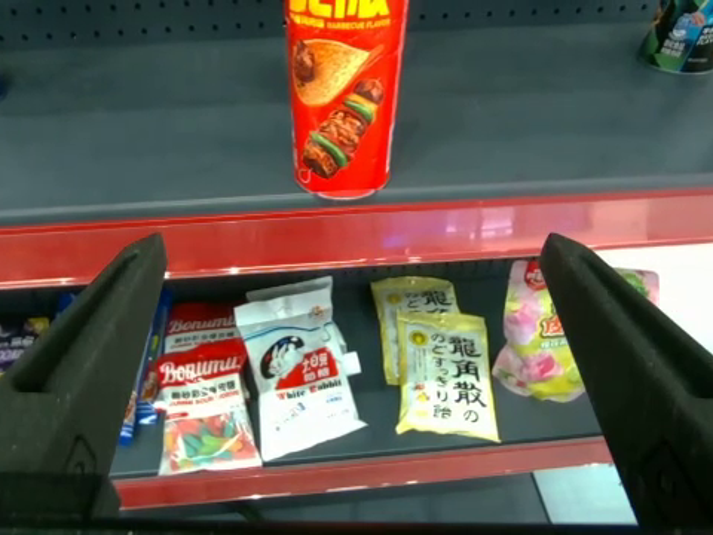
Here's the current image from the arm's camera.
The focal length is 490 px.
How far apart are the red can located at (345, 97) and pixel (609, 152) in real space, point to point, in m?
They're about 0.223 metres apart.
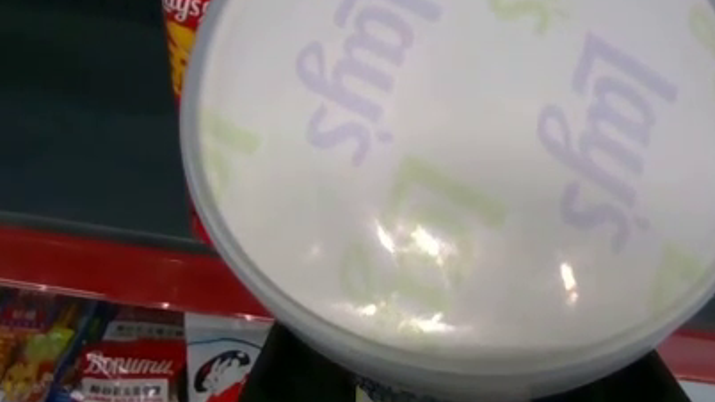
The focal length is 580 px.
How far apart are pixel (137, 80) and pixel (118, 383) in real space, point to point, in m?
They're about 0.387 metres apart.
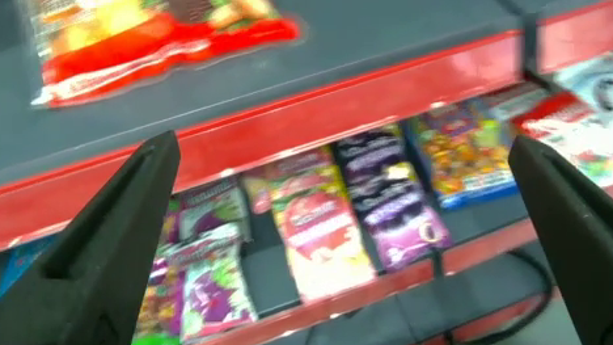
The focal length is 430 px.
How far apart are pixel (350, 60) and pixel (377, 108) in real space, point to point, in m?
They're about 0.038 metres apart.
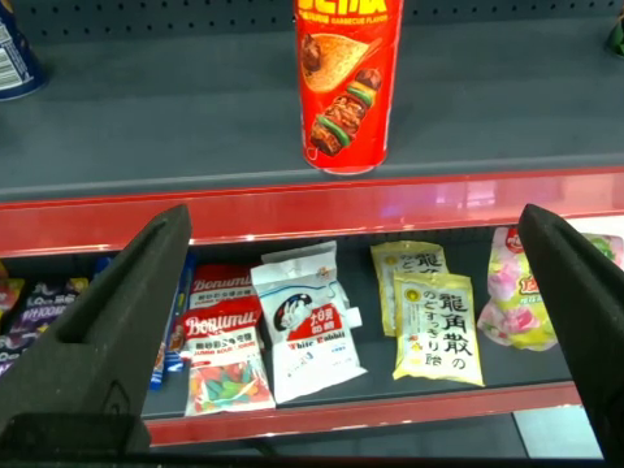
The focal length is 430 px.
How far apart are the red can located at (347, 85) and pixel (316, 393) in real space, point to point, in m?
They're about 0.489 metres apart.
